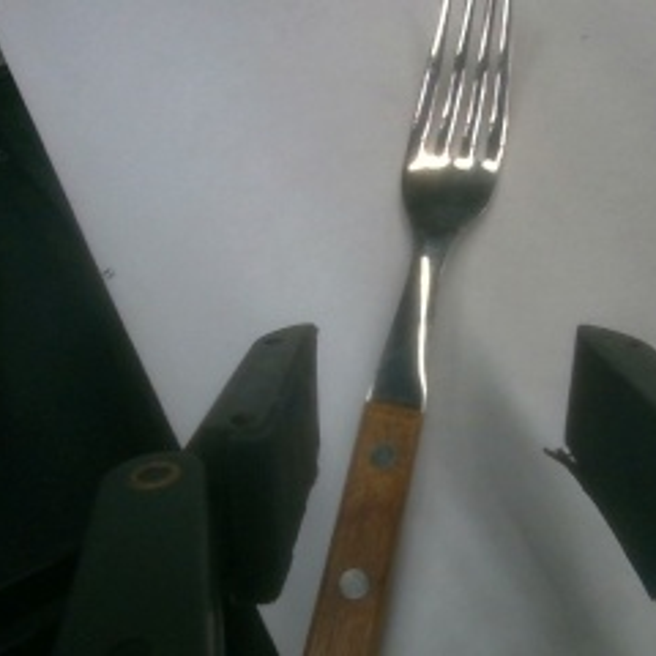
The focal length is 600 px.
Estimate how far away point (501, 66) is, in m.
0.155
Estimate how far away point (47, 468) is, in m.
0.165
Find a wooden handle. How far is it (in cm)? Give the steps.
Position in the image: (356, 553)
Opposite edges: (337, 526), (396, 540)
Size in pixels = √((396 - 337)² + (540 - 526)²) = 61 px
True size ≈ 1.3 cm
Distance = focal length × true size / size in pixels = 600 × 1.3 / 61 = 12.8 cm
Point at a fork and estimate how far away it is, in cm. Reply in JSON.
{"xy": [457, 138], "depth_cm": 15.2}
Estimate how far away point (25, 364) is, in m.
0.176
